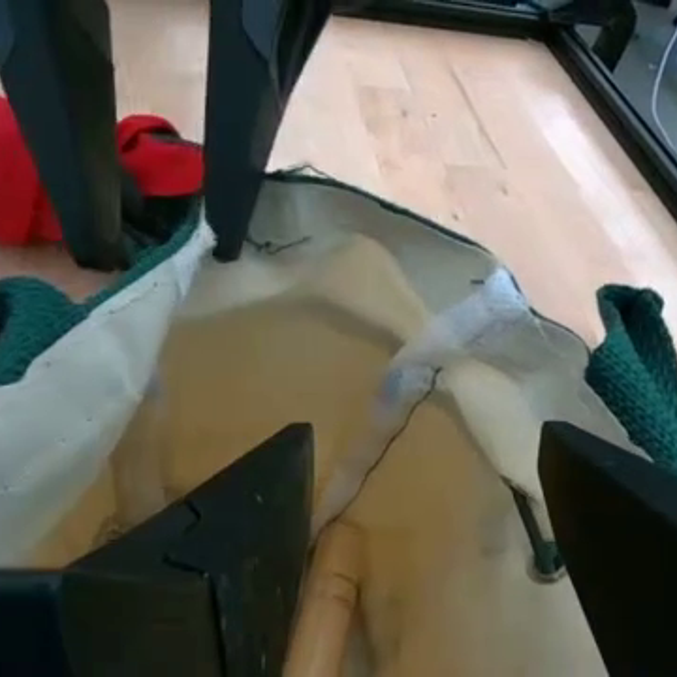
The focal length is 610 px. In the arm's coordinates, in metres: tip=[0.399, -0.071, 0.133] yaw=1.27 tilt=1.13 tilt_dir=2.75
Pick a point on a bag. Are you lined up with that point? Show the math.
Bag: pixel (307, 283)
Where the gripper would land if lowered straight down: (338, 641)
Offset right in the picture ≈ -0.023 m
Offset up in the picture ≈ 0.048 m
Picture right, in the arm's axes = (cos(yaw), sin(yaw)) = (cos(1.27), sin(1.27)) = (0.296, 0.955)
Picture up, in the arm's axes = (-sin(yaw), cos(yaw)) = (-0.955, 0.296)
Move = offset right * picture right + offset up * picture up = -0.023 * (0.296, 0.955) + 0.048 * (-0.955, 0.296) = (-0.053, -0.008) m
Target = tip + move = (0.399, -0.071) + (-0.053, -0.008) = (0.346, -0.079) m
Distance to move = sqrt((-0.053)^2 + (-0.008)^2) = 0.054 m
Lined up (within 0.02 m)? 0.054 >= 0.02, so no
